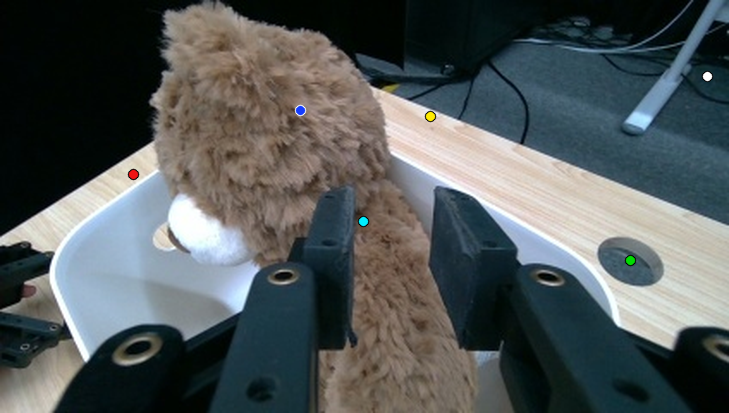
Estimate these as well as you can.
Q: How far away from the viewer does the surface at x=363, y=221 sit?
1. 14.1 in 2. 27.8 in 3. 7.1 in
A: 3. 7.1 in
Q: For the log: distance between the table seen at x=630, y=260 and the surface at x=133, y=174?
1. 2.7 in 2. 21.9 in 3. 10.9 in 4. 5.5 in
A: 2. 21.9 in
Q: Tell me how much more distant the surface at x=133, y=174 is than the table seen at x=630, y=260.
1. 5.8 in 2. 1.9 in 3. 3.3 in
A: 1. 5.8 in
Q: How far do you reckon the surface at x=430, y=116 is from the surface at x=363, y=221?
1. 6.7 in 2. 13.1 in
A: 2. 13.1 in
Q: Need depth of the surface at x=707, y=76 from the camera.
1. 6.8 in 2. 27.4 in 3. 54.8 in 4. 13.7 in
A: 3. 54.8 in
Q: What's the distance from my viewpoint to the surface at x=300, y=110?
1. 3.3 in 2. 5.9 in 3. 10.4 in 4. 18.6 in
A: 2. 5.9 in
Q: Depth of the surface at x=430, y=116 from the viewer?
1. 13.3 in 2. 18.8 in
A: 2. 18.8 in
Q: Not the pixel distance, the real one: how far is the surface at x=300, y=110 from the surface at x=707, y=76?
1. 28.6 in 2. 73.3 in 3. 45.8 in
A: 2. 73.3 in
